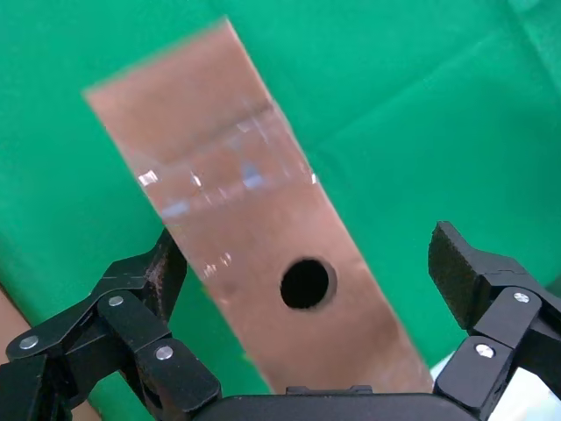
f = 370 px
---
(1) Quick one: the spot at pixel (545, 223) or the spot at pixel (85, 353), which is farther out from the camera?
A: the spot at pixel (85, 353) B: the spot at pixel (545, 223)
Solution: B
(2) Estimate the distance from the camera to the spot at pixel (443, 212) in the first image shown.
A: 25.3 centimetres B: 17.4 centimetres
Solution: A
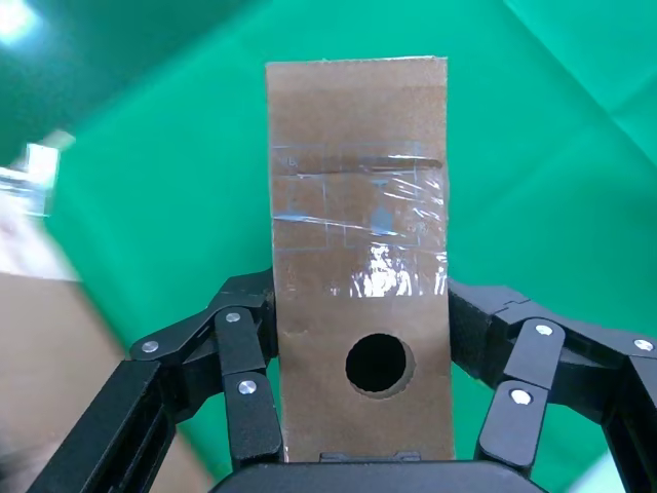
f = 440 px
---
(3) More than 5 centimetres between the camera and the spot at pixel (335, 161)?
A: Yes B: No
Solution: A
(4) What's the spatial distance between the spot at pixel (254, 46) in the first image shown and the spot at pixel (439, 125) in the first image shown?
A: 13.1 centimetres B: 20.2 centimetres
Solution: A
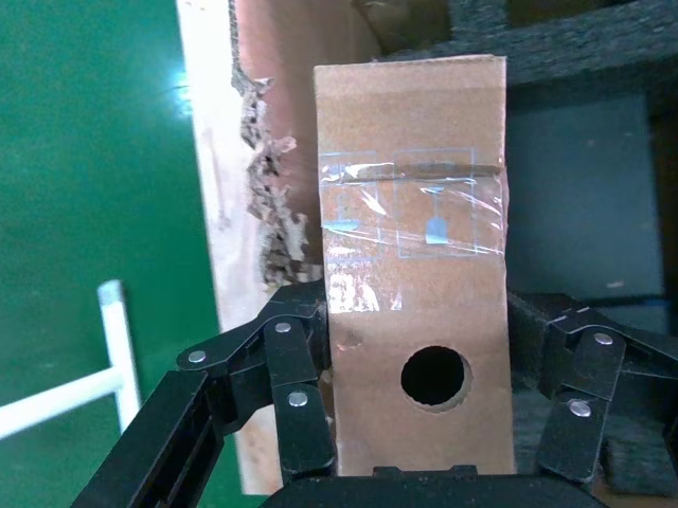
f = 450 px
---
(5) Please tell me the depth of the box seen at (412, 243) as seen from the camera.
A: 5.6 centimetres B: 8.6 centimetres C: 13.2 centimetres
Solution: C
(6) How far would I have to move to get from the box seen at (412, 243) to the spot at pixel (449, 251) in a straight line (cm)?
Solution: 1.1 centimetres
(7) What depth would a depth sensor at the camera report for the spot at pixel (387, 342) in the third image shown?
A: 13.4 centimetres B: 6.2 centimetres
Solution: A
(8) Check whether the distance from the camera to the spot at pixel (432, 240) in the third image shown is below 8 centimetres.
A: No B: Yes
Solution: A
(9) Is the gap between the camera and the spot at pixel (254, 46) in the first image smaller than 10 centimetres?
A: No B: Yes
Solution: A
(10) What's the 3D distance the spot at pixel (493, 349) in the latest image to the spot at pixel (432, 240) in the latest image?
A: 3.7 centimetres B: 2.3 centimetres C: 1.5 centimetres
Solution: A
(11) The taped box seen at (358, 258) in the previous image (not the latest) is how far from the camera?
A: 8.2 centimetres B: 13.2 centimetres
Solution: B
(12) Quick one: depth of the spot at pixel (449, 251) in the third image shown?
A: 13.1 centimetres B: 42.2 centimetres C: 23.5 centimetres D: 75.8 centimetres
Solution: A
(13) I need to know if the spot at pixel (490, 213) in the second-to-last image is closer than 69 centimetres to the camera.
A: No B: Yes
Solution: B
